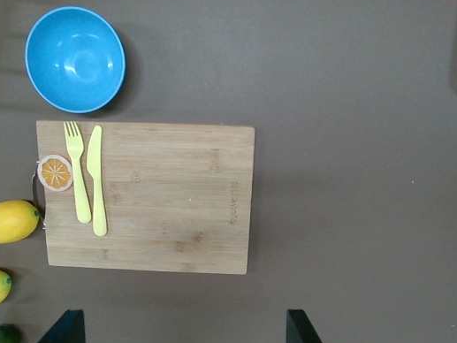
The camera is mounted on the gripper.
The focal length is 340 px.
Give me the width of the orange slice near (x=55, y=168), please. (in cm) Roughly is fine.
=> About 5 centimeters.
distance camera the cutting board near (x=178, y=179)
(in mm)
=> 533 millimeters or so.
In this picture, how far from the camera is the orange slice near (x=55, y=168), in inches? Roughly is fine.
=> It's roughly 21 inches from the lens.
